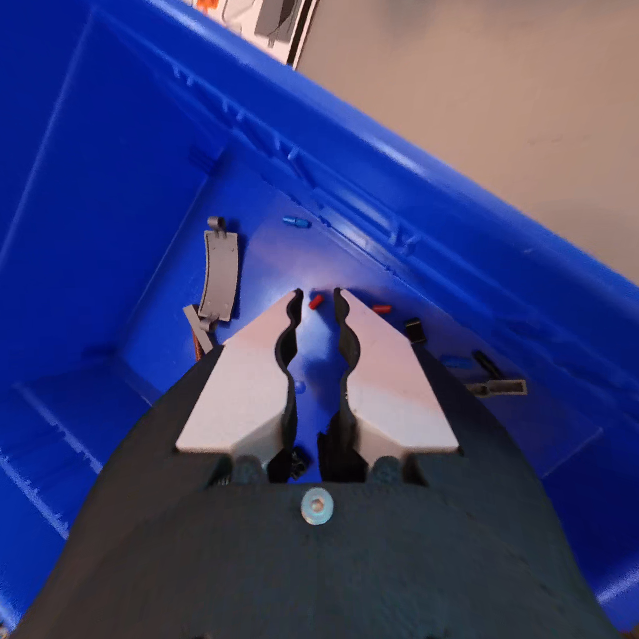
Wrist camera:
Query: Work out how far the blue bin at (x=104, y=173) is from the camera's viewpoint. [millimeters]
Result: I'd estimate 130 mm.
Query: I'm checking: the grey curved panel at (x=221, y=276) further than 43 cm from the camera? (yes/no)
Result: no
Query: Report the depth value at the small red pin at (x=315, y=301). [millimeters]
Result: 159 mm.
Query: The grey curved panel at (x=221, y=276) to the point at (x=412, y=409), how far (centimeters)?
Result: It comes to 14.6 cm.
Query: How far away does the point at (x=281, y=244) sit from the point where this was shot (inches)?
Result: 6.6 in, roughly.
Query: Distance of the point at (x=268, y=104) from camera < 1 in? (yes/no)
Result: no
